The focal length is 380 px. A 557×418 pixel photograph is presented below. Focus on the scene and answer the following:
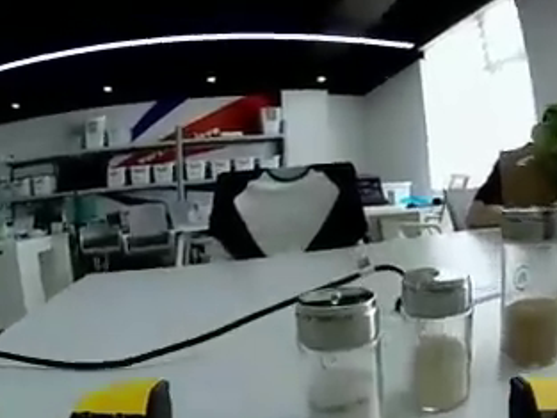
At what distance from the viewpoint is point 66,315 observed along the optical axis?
49.3 cm

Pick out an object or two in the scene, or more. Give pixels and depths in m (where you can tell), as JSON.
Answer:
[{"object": "white table", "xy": [228, 395], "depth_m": 0.256}, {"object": "black cable", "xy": [169, 344]}]

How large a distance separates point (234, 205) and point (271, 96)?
14.404 feet

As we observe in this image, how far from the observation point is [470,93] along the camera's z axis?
3205mm

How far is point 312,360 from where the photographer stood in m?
0.176

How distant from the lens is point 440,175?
12.631ft

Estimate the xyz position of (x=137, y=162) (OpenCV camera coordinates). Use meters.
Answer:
(-1.916, -0.620, 4.801)

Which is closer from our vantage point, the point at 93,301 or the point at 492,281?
the point at 492,281

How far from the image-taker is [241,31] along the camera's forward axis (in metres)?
3.865

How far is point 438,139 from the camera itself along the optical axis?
3848mm

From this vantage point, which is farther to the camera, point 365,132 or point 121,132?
point 365,132

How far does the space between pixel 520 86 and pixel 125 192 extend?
4.662 meters

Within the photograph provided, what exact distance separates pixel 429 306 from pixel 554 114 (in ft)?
2.615

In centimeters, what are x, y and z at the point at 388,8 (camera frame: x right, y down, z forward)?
(104.0, -206.2, 330.1)

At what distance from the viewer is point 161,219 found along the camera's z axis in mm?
4223

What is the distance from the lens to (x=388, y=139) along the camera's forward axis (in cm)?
494.8

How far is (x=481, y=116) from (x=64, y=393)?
3.676 meters

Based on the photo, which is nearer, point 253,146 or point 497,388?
point 497,388
